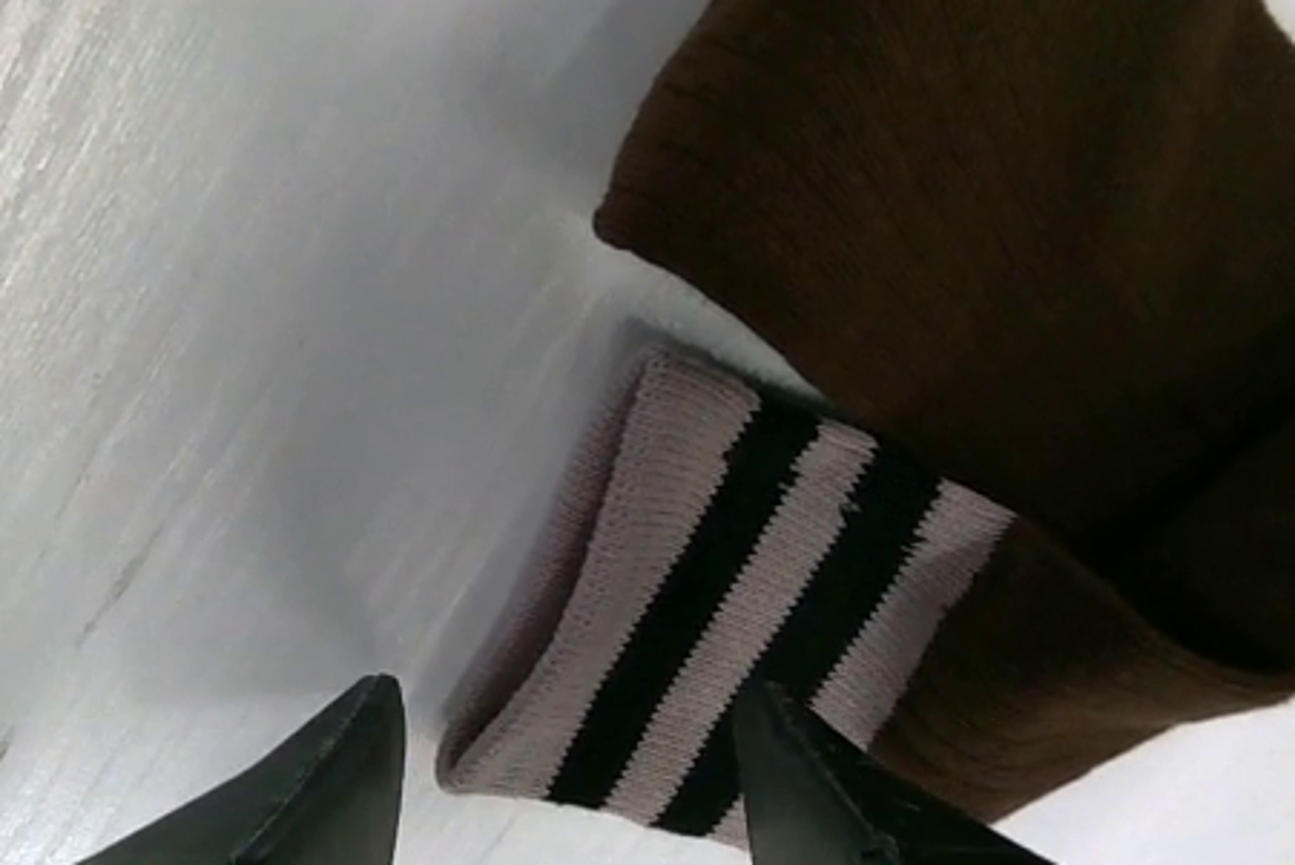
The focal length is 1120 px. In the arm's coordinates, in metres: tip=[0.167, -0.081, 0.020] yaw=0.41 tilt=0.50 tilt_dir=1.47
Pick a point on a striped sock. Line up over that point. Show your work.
Striped sock: at (747, 538)
Where the gripper would land: (561, 685)
Error right in the picture ≈ 0.025 m
Error up in the picture ≈ 0.022 m
Picture right, in the arm's axes = (cos(yaw), sin(yaw)) = (cos(0.41), sin(0.41)) = (0.917, 0.399)
Picture up, in the arm's axes = (-sin(yaw), cos(yaw)) = (-0.399, 0.917)
Move = error right × picture right + error up × picture up = 0.025 × (0.917, 0.399) + 0.022 × (-0.399, 0.917) = (0.014, 0.030) m
New position = tip + move = (0.167, -0.081) + (0.014, 0.030) = (0.181, -0.051) m
Length of the move = √(0.014² + 0.030²) = 0.033 m
Lined up before moving (within 0.02 m)? 0.033 ≥ 0.02, so no
